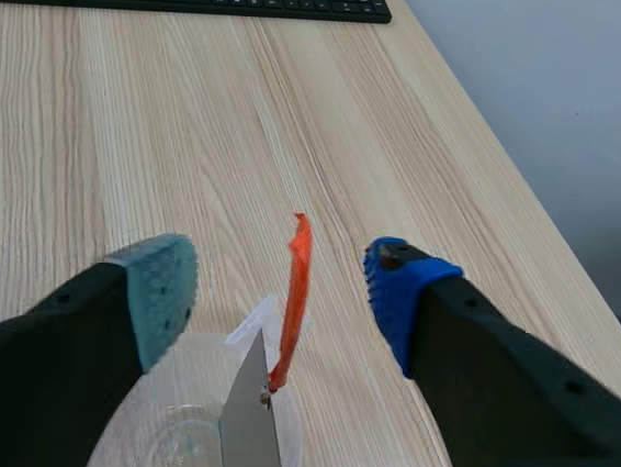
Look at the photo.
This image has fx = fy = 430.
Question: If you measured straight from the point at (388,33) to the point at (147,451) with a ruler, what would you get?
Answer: 49.4 cm

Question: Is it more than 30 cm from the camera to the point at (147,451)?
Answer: nope

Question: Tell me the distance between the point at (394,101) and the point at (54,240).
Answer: 33.9 cm

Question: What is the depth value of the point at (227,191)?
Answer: 34.8 cm

